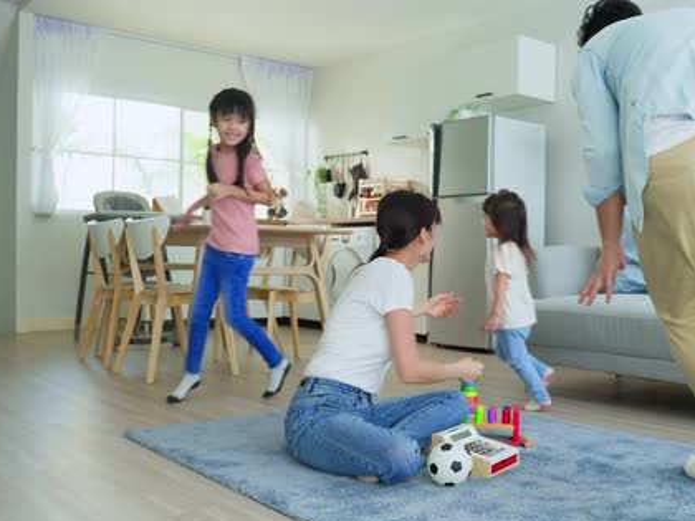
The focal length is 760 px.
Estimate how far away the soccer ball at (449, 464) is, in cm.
175.0
